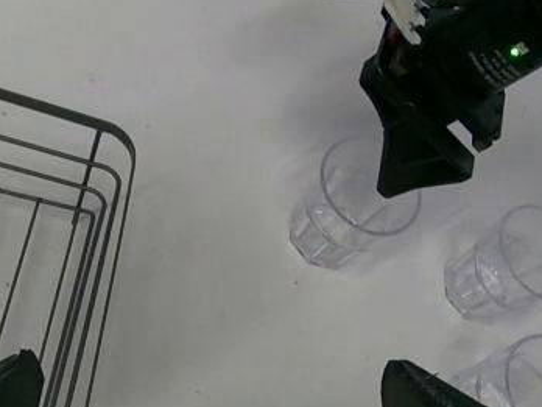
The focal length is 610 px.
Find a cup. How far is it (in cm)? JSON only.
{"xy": [340, 215], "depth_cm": 53.7}
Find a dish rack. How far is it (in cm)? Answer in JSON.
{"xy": [22, 214], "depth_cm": 46.2}
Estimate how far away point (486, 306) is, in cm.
53.8
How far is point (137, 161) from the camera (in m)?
0.51
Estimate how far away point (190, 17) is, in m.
0.57
